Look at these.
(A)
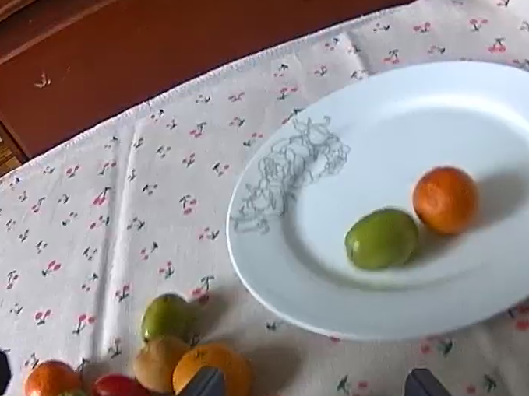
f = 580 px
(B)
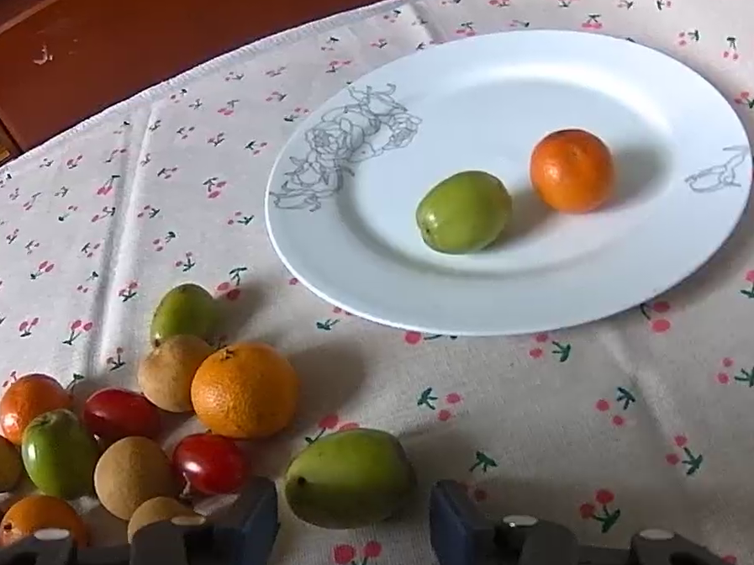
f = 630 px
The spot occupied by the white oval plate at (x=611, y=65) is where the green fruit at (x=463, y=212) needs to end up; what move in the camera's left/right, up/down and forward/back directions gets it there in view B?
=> 87 mm to the right, 89 mm up, 53 mm forward
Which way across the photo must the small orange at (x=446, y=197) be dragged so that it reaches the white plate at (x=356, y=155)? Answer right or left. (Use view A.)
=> left
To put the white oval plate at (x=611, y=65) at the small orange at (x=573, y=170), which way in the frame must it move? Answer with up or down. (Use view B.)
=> down
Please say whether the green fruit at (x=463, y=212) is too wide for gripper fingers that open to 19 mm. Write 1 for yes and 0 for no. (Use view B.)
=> 1
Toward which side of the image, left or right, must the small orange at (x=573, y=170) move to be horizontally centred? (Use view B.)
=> left
